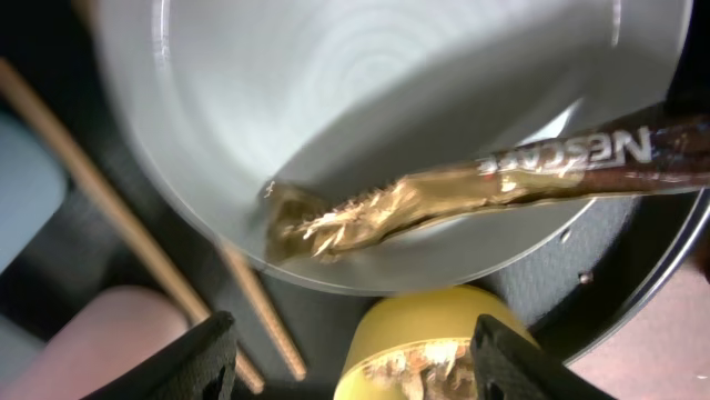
Query: Is pulling the wooden chopstick at pixel [26, 101] to the left in the photo a way to move it away from the brown wrapper at pixel [641, 156]?
Result: yes
Query: In this photo, which way should my eyes move to go from the brown wrapper at pixel [641, 156] to the wooden chopstick at pixel [26, 101], left or right?
Result: left
